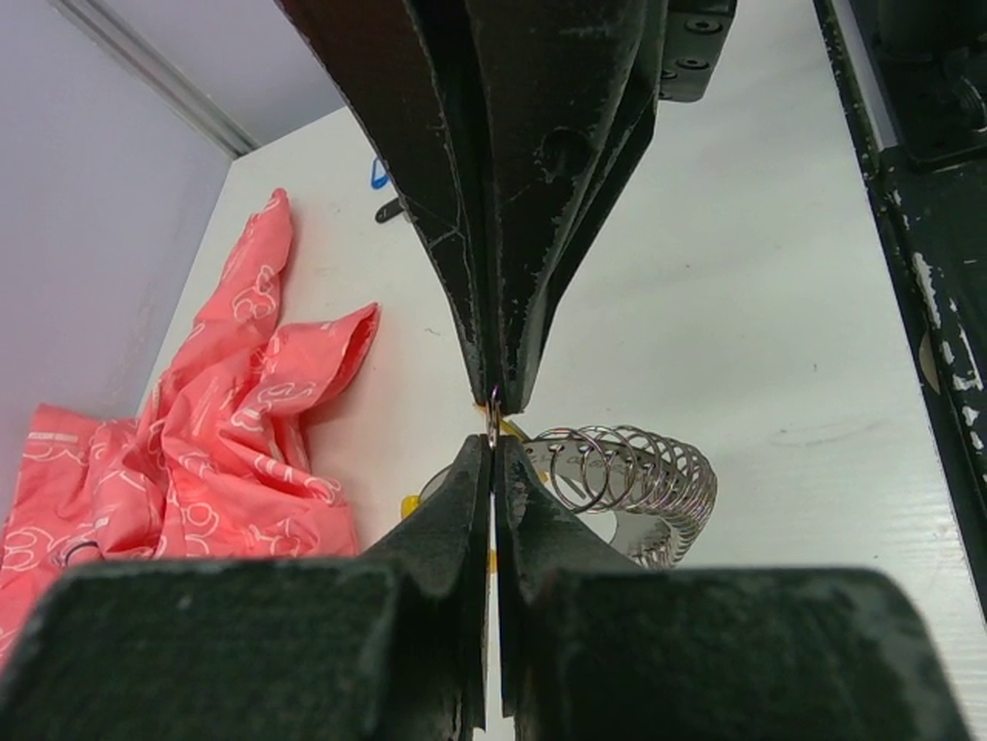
Q1. Is the pink cloth at (204, 477) to the gripper's left or to its right?
A1. It's left for the pink cloth at (204, 477).

Q2. fingertips to the pink cloth at (204, 477), forward component along the tool axis only? [mm]
A2. Around 130 mm forward.

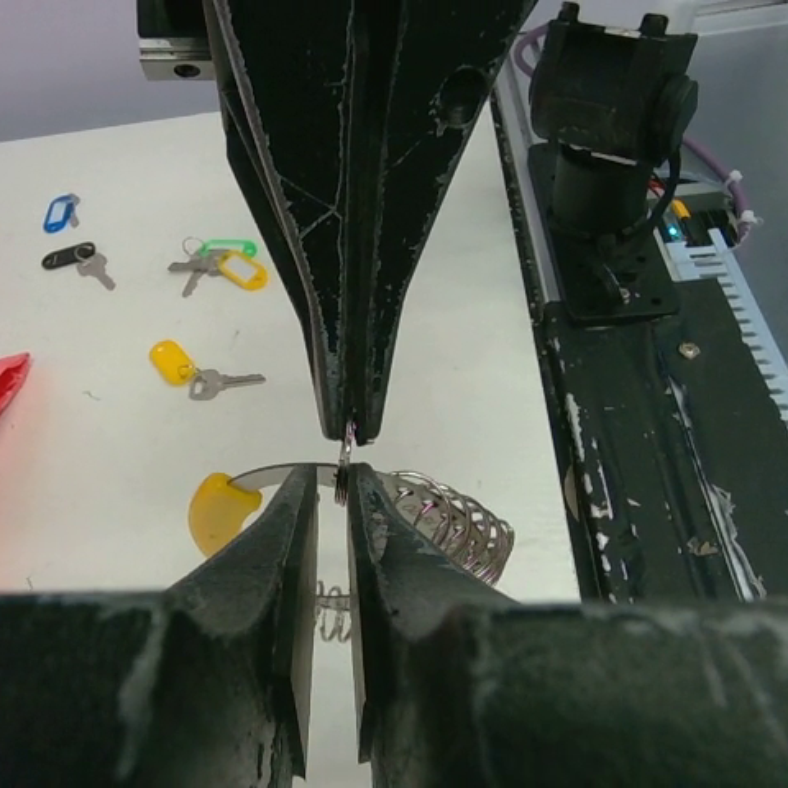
Q3. Is the yellow segment at (174, 365) to the gripper's left or to its right?
A3. It's left for the yellow segment at (174, 365).

Q4. fingertips to the yellow segment at (174, 365), forward component along the tool axis only? [mm]
A4. Around 224 mm forward.

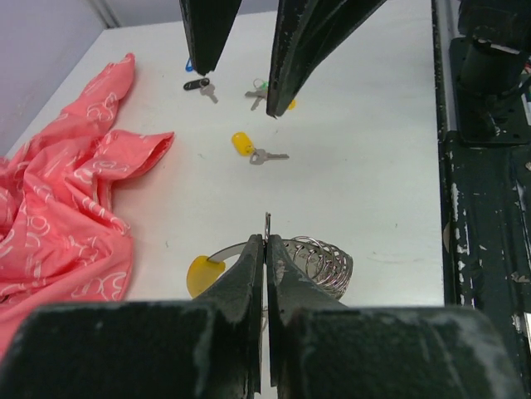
Q5. Is the yellow segment at (242, 143) to the gripper's left or to its right?
A5. It's left for the yellow segment at (242, 143).

Q6. fingertips to the key at (260, 155), forward component along the tool axis only? [mm]
A6. Around 242 mm forward.

